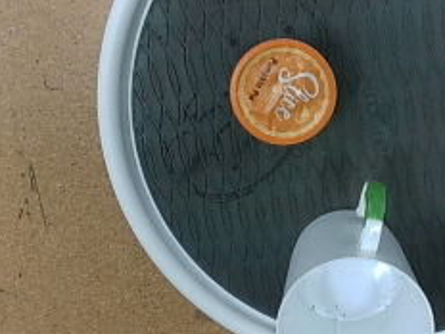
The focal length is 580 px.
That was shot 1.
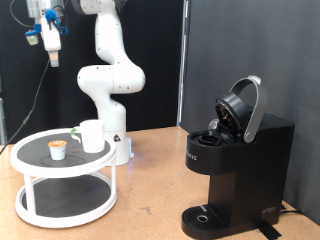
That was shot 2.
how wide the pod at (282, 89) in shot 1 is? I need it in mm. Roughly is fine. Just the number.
50
